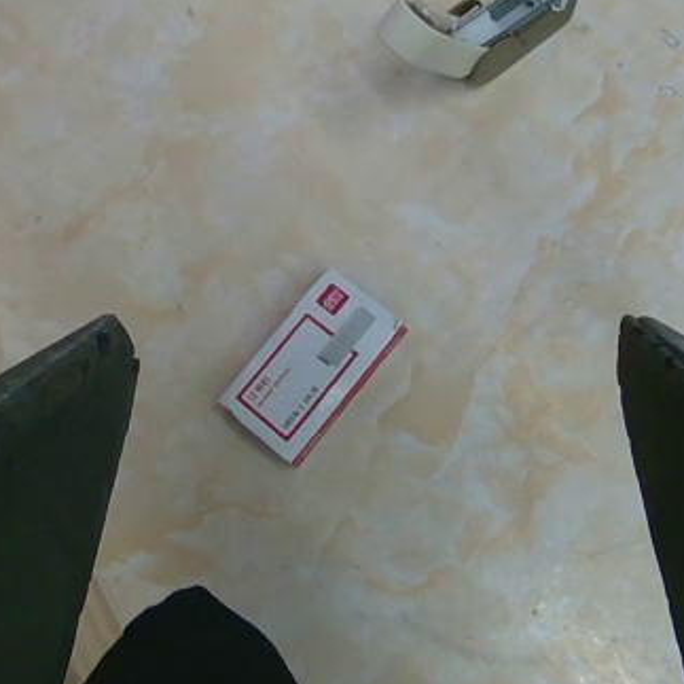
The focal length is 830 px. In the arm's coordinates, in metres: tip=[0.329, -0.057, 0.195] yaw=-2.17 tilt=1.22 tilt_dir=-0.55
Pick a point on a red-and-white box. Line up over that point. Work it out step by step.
Red-and-white box: pixel (310, 365)
Where the gripper would land: (443, 444)
Gap right in the picture ≈ -0.049 m
Gap up in the picture ≈ 0.029 m
Picture right, in the arm's axes = (cos(yaw), sin(yaw)) = (cos(-2.17), sin(-2.17)) = (-0.564, -0.826)
Picture up, in the arm's axes = (-sin(yaw), cos(yaw)) = (0.826, -0.564)
Move = gap right × picture right + gap up × picture up = -0.049 × (-0.564, -0.826) + 0.029 × (0.826, -0.564) = (0.052, 0.024) m
New position = tip + move = (0.329, -0.057) + (0.052, 0.024) = (0.381, -0.033) m
Length of the move = √(0.052² + 0.024²) = 0.057 m
Lined up before the move (within 0.02 m)? 0.057 ≥ 0.02, so no
